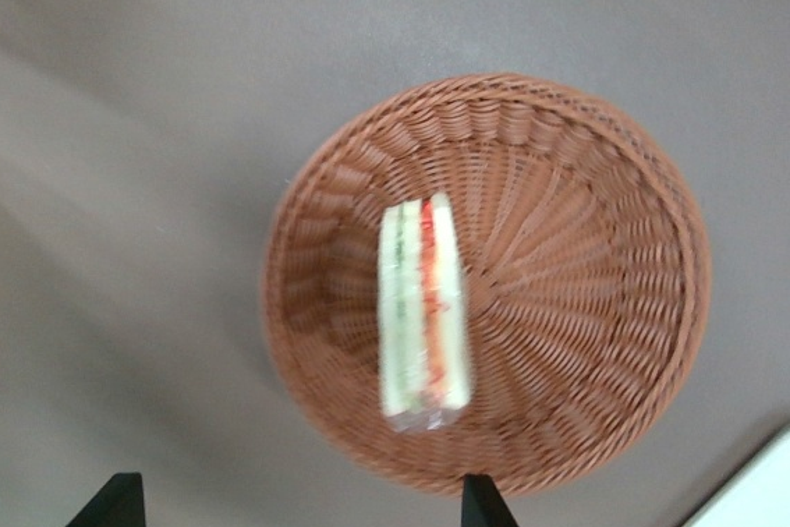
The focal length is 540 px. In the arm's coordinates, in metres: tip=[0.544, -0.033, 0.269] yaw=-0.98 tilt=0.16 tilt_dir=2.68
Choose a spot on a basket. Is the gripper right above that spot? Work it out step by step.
Basket: pixel (595, 246)
Going straight down, the gripper lands at: (376, 293)
Offset right in the picture ≈ 0.156 m
Offset up in the picture ≈ 0.039 m
Picture right, in the arm's axes = (cos(yaw), sin(yaw)) = (cos(-0.98), sin(-0.98)) = (0.557, -0.830)
Picture up, in the arm's axes = (-sin(yaw), cos(yaw)) = (0.830, 0.557)
Move = offset right × picture right + offset up × picture up = 0.156 × (0.557, -0.830) + 0.039 × (0.830, 0.557) = (0.119, -0.108) m
Target = tip + move = (0.544, -0.033) + (0.119, -0.108) = (0.663, -0.141) m
Distance to move = √(0.119² + (-0.108)²) = 0.161 m
Lined up (within 0.02 m)? 0.161 ≥ 0.02, so no
